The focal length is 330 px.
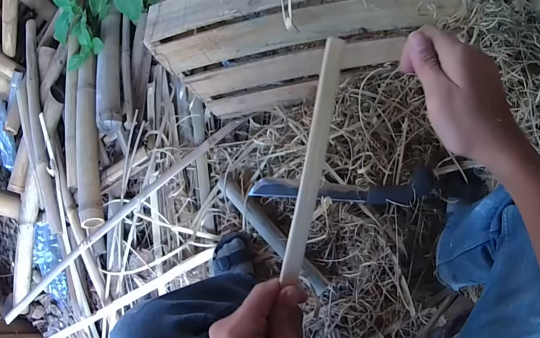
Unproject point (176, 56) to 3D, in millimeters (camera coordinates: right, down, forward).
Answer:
(-176, -211, 586)

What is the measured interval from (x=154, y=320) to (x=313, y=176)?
0.780ft

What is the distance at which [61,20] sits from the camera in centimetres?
93.7

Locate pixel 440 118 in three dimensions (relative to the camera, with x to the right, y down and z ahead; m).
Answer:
(0.121, -0.036, 0.213)

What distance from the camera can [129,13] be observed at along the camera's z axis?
3.146 feet

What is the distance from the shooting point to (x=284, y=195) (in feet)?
2.43

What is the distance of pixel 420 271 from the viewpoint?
670 millimetres

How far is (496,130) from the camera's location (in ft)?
0.66

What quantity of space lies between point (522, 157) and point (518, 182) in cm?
2.1

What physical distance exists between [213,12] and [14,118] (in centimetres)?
99.4

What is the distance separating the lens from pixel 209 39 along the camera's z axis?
1.811ft

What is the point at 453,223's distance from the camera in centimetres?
59.0

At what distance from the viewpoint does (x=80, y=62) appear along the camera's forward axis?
3.104 ft

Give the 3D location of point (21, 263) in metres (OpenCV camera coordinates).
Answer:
(-0.932, 0.353, 0.953)

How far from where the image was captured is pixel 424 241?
2.205ft

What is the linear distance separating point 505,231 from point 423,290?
41.0cm

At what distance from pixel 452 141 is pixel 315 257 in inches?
21.47

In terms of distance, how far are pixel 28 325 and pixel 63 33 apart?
113.1 cm
